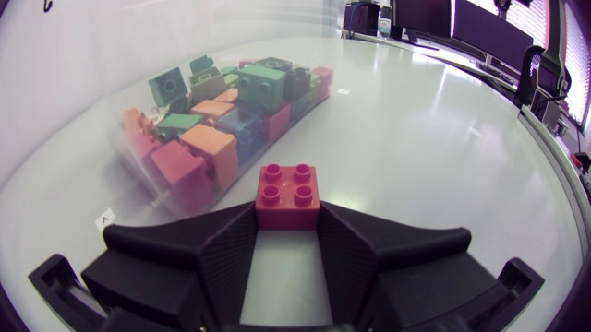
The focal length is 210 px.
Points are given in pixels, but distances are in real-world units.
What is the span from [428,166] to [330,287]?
12.9 centimetres

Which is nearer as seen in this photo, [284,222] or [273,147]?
[284,222]

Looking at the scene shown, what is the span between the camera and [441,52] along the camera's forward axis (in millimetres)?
1039

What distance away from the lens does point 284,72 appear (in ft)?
0.458

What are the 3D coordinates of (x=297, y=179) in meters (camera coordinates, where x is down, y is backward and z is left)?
(0.016, -0.112, -0.006)

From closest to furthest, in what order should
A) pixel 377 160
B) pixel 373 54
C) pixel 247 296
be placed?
pixel 247 296
pixel 377 160
pixel 373 54

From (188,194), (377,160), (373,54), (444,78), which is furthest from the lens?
(373,54)

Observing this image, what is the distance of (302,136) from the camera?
7.06 inches

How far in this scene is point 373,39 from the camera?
0.995m

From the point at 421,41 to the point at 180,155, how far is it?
1823mm

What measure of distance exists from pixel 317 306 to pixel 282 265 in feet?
0.089

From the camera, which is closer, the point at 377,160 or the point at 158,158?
the point at 158,158

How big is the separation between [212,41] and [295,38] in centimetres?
7.2

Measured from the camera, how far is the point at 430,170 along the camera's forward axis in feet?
0.460

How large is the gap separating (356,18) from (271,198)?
140.9cm

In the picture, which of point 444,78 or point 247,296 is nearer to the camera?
point 247,296

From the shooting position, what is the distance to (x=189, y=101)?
0.082m

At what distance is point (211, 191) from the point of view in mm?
114

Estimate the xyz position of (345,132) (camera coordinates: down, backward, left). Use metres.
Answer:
(-0.017, -0.186, -0.054)

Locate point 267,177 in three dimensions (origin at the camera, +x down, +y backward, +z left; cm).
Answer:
(1.5, -11.3, 1.1)

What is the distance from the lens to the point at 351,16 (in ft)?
3.692

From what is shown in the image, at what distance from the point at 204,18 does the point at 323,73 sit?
155 millimetres

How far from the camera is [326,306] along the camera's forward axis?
0.072 m
